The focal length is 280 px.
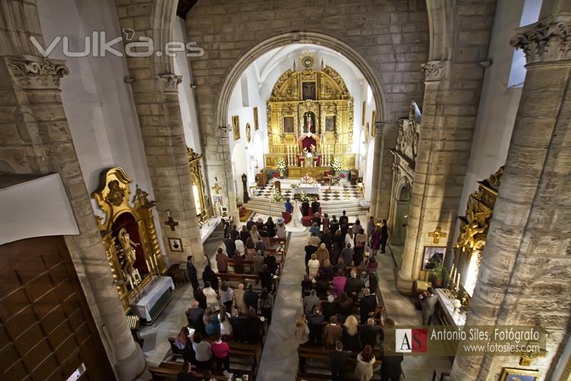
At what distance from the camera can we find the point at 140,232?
807cm

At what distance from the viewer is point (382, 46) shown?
395 inches

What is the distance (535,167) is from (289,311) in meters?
6.20

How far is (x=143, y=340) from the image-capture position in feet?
21.8

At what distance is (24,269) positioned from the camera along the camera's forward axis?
416 cm

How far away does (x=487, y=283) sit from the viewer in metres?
4.14

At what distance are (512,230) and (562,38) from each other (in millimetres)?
2307

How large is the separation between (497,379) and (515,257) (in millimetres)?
2172

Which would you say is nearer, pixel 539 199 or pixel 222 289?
pixel 539 199

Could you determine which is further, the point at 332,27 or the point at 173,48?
the point at 332,27

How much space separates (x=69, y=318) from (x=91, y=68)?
525 cm

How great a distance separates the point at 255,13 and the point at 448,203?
9.01m

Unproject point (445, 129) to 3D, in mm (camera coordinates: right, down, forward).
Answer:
(3682, -1400, 6562)

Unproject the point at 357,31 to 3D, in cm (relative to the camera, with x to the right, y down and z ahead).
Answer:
(253, -561, 1002)

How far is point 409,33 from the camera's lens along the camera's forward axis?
9766mm

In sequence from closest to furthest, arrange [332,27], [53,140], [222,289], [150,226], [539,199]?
1. [539,199]
2. [53,140]
3. [222,289]
4. [150,226]
5. [332,27]

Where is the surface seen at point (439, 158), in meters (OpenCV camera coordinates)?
(3.65, -0.76, 6.75)

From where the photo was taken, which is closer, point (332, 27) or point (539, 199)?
point (539, 199)

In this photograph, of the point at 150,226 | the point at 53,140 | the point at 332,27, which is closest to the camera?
the point at 53,140

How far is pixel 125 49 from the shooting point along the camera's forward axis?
24.1ft

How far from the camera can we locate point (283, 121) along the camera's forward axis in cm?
2155

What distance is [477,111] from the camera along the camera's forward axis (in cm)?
641

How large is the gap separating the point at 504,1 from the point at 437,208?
14.7 ft
